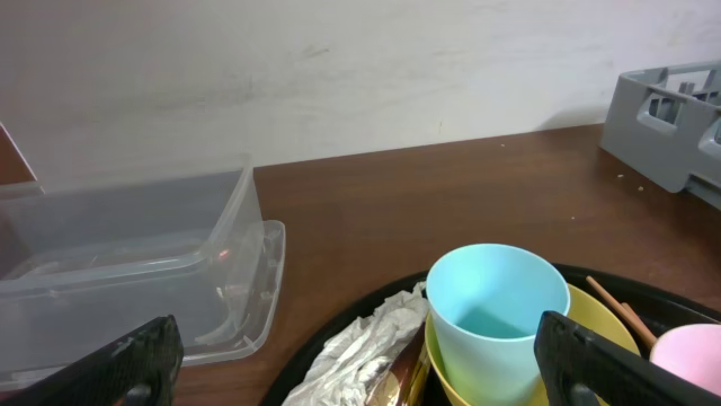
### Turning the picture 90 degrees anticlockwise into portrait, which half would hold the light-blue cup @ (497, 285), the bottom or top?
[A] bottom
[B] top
B

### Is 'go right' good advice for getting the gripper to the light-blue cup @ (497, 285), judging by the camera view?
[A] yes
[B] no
A

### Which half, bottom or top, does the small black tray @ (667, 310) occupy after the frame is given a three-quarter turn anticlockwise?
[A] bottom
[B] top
A

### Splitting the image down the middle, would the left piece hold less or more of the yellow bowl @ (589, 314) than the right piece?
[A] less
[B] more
A

